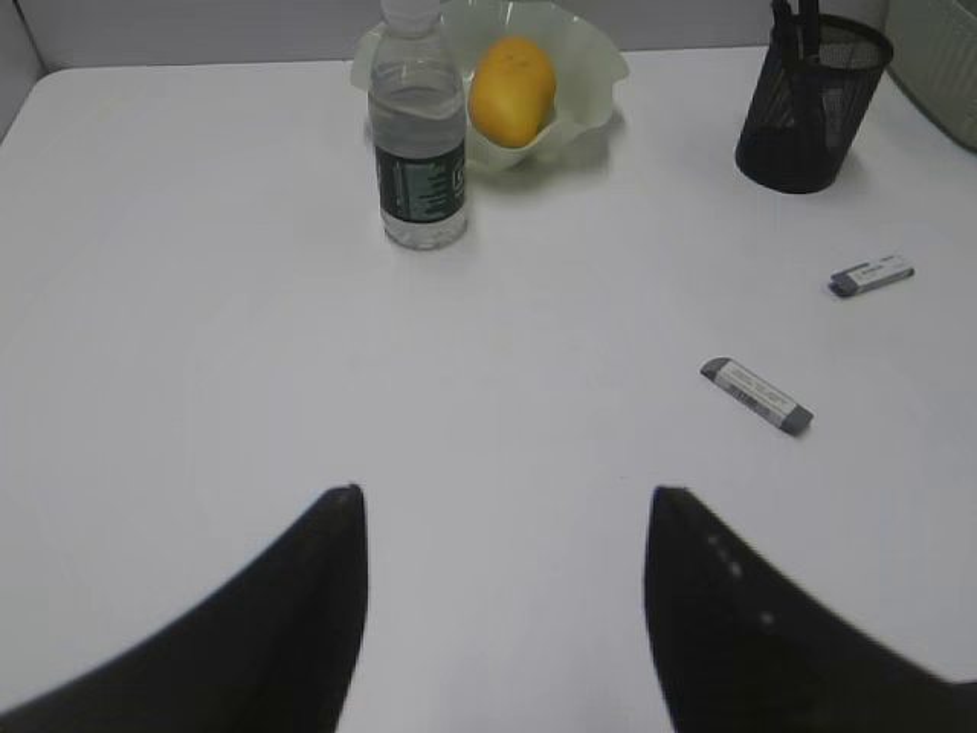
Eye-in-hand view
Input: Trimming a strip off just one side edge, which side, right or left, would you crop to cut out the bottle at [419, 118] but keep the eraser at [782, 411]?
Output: left
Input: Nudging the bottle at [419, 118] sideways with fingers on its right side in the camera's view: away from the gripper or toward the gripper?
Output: away from the gripper
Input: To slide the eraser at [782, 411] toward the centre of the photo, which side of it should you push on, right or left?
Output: right
